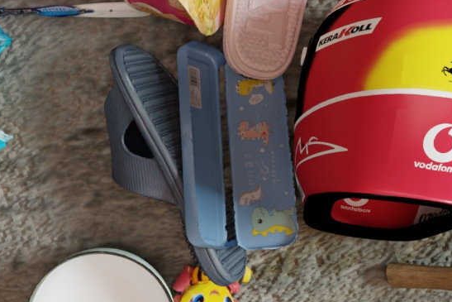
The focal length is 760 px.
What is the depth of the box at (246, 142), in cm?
75.6
